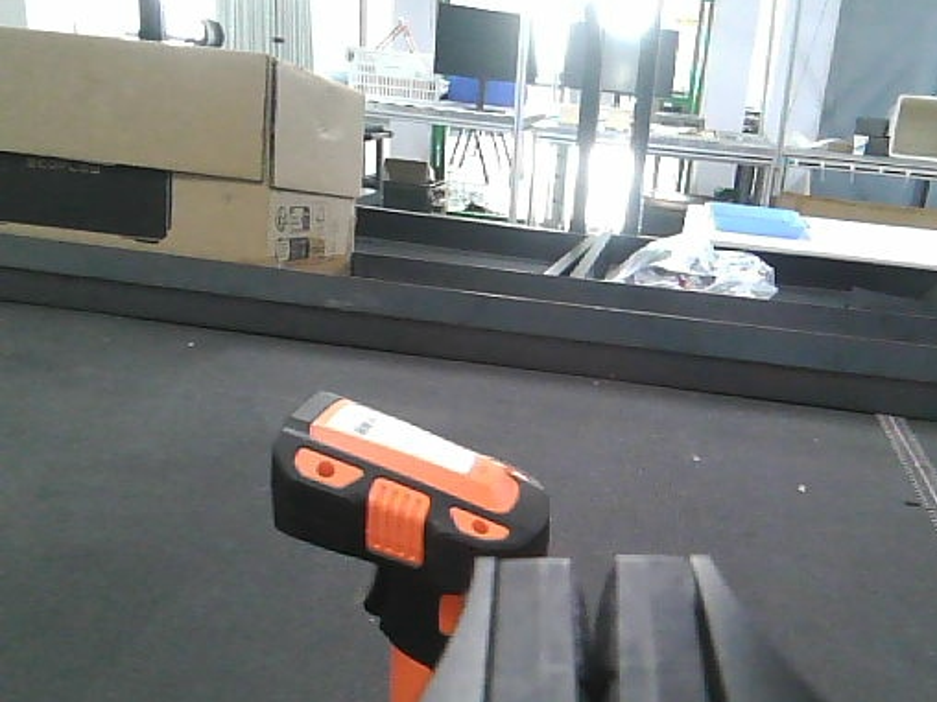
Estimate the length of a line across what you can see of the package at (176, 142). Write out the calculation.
Actual size ≈ 22.2 cm
Edges: (164, 252), (187, 46)
Size in pixels = sqrt((187 - 164)^2 + (252 - 46)^2) = 207 px
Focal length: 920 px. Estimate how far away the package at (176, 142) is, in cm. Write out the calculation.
Depth = focal length * actual size / size in pixels = 920 * 22.2 / 207 = 98.7 cm
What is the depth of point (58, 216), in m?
1.036
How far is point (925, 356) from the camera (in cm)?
91.2
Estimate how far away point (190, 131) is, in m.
0.989
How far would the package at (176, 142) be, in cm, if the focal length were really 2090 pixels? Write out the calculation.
Depth = focal length * actual size / size in pixels = 2090 * 22.2 / 207 = 224.1 cm
